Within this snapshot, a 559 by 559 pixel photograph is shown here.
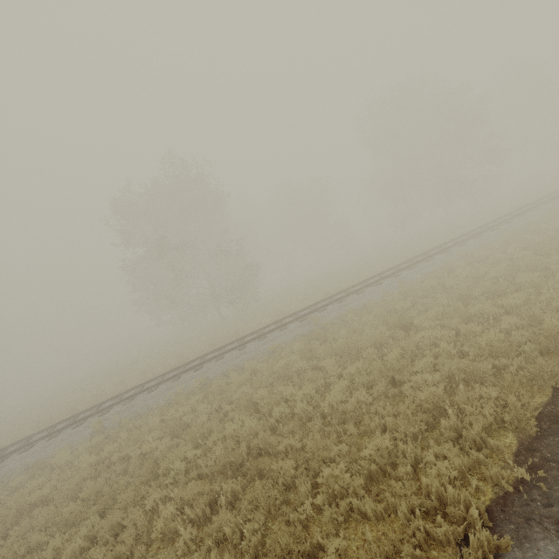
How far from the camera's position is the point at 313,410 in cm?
741

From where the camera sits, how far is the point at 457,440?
4977 millimetres

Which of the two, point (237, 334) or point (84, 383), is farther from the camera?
point (84, 383)

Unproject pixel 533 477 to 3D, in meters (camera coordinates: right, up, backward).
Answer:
(3.69, -2.88, -4.06)

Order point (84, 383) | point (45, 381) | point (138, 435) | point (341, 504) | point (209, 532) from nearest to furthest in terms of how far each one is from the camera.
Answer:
point (341, 504)
point (209, 532)
point (138, 435)
point (84, 383)
point (45, 381)

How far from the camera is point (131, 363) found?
87.7ft

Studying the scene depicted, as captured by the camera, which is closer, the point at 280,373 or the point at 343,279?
the point at 280,373

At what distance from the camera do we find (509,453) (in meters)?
4.50

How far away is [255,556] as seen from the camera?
451 centimetres

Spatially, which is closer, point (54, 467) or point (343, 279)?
point (54, 467)

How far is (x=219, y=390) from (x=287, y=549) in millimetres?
7970

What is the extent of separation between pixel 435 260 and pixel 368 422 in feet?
43.4

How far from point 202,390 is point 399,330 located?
8.62 m

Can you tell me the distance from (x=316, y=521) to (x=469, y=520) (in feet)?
7.64

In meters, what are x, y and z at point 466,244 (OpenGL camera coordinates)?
(11.27, 2.08, -16.81)

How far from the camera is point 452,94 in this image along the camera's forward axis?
2822 cm

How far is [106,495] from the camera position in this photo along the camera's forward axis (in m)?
7.09

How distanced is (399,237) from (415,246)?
15.5m

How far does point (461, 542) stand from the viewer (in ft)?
11.9

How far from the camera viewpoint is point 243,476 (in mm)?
6527

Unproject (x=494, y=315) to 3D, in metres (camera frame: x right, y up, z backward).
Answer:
(6.42, -1.08, -8.34)

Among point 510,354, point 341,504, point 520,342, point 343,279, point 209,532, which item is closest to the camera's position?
point 341,504
